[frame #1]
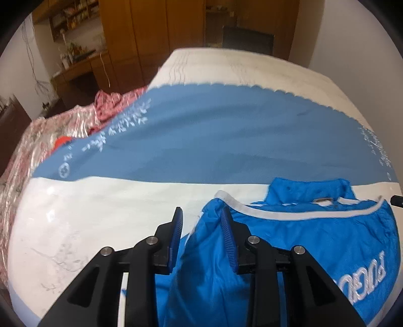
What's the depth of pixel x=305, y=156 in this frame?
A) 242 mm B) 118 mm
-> A
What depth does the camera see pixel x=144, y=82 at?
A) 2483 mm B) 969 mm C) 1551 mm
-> C
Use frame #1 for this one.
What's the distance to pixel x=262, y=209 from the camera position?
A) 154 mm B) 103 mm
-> A
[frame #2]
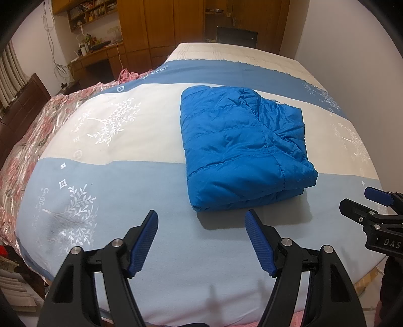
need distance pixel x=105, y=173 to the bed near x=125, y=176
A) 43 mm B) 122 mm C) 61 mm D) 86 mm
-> C
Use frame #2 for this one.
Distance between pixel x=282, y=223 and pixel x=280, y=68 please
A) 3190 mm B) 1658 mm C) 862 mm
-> C
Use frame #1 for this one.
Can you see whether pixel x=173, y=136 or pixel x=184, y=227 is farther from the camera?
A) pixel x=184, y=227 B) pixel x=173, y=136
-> B
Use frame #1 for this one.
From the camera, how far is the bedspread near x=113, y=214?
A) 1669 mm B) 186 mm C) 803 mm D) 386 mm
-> B
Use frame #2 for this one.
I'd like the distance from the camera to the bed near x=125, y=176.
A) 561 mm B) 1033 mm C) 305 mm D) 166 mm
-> C
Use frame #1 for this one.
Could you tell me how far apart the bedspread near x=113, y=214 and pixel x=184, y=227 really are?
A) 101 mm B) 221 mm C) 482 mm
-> A
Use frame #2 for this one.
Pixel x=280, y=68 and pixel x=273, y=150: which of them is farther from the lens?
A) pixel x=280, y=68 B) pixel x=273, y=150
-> A
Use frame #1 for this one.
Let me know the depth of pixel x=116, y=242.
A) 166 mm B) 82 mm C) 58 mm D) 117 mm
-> A
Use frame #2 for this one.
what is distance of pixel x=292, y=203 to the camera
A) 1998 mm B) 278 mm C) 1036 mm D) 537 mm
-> B
